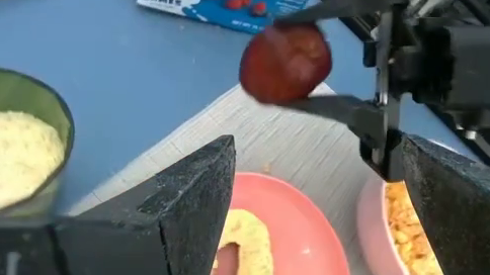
The lateral move that lines the hand up with the small dark-red wrinkled fruit located at 286,63 is 1.5 cm left.
The camera is separated from the small dark-red wrinkled fruit located at 286,63 by 22.2 cm.
In the gripper's frame, the small dark-red wrinkled fruit located at 286,63 sits relative to its pointing line, up or down, at 0.1 cm up.
